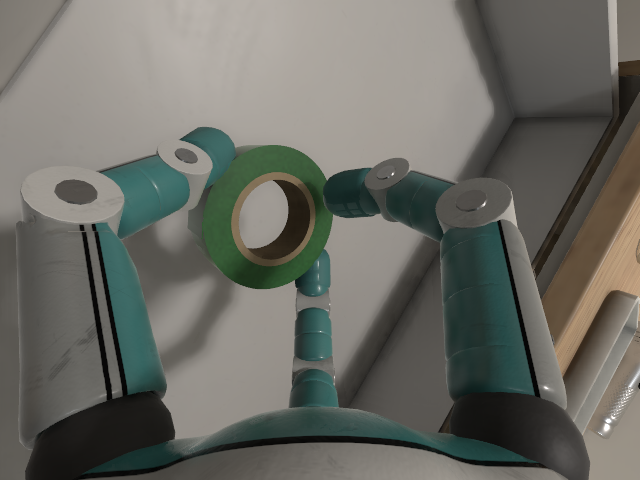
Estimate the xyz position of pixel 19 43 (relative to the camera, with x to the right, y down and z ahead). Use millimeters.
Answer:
(-111, -72, 114)

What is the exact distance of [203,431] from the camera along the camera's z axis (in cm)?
24.3

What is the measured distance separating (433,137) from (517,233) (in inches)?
10.11

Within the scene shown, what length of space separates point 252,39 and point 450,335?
0.192m

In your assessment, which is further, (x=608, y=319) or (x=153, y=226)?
(x=608, y=319)

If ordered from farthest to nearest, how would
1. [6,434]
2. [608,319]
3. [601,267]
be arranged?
[608,319] > [601,267] > [6,434]

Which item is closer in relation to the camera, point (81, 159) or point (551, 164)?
point (81, 159)

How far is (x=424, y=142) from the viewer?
29.3cm

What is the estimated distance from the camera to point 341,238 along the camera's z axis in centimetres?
26.7

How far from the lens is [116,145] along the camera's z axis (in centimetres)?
15.8

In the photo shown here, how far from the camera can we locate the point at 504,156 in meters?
0.360

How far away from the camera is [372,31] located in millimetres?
225

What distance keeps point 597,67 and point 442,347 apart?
28.9cm

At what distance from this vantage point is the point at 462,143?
328 mm

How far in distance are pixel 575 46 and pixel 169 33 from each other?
321mm

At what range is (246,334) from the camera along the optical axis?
23.9 cm

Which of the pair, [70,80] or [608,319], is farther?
[608,319]

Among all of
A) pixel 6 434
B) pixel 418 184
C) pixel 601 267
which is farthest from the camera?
pixel 601 267

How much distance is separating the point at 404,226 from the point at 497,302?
0.857 ft

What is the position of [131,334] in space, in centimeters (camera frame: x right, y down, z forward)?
(-3.3, 1.7, 5.4)

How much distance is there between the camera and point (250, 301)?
9.15 inches

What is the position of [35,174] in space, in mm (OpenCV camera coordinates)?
(-59, -14, 64)

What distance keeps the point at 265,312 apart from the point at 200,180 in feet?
0.547
